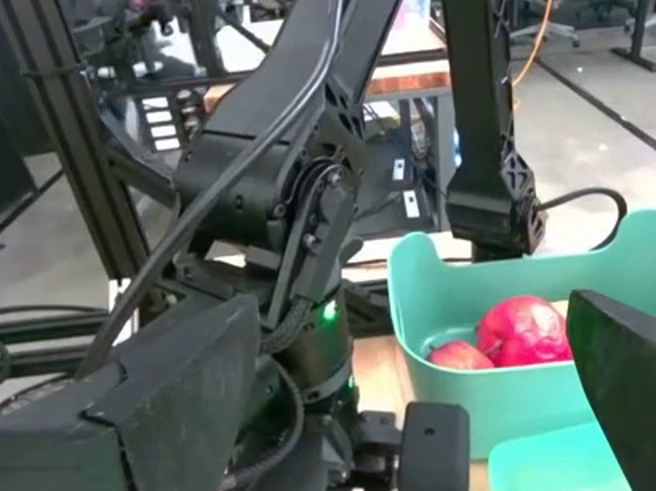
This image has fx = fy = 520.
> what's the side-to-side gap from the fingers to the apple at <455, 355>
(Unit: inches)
2.1 inches right.
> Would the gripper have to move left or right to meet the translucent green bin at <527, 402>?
Right.
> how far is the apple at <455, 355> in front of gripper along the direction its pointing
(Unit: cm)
26.7 centimetres.
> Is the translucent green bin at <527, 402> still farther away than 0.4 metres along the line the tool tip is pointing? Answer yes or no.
No.
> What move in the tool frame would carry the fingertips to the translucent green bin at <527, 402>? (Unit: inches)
3.6 inches right; 6.8 inches down; 7.5 inches forward.
